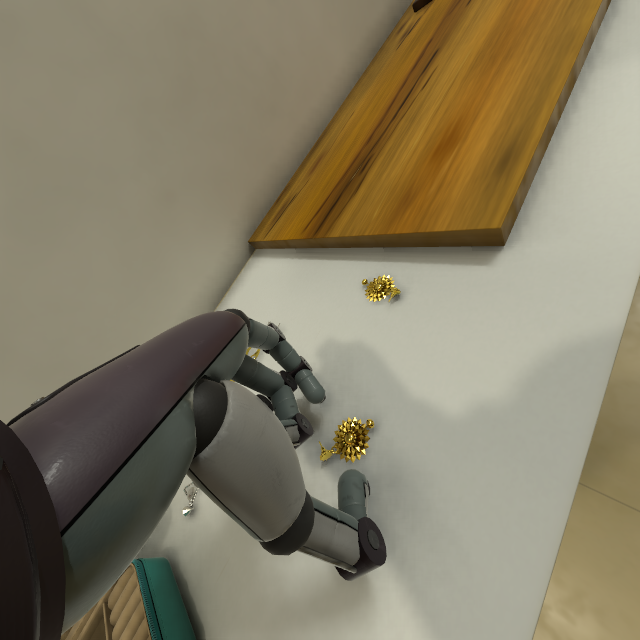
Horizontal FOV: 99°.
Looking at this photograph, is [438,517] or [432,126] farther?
[432,126]

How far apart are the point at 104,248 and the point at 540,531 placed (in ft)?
1.44

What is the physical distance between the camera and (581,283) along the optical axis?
14.3 centimetres

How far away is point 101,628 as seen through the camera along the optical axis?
0.664ft

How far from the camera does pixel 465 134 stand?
23.5 centimetres

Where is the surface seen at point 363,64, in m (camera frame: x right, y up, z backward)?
(0.083, 0.485, -0.513)

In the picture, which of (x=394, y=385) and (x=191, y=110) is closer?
(x=394, y=385)

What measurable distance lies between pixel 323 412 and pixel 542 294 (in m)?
0.15

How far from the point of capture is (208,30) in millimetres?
345

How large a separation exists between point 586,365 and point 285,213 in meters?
0.36

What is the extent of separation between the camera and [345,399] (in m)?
0.19

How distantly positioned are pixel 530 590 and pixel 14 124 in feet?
1.64

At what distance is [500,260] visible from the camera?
0.579 ft

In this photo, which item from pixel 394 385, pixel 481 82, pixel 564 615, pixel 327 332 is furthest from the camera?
pixel 564 615

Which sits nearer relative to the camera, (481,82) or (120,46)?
(481,82)

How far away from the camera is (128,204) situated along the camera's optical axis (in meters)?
0.33

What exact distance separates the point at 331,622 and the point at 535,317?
189 millimetres

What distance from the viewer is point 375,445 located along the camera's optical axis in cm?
16.5

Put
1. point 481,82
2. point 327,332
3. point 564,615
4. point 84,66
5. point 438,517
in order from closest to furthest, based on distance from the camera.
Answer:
point 438,517 < point 327,332 < point 481,82 < point 84,66 < point 564,615

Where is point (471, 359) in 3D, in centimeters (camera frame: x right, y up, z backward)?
(8.8, -2.3, -15.7)

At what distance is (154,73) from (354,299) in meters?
0.36

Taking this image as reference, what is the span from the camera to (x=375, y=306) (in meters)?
0.22

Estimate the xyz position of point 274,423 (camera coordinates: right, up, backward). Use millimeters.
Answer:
(-15, -34, -88)
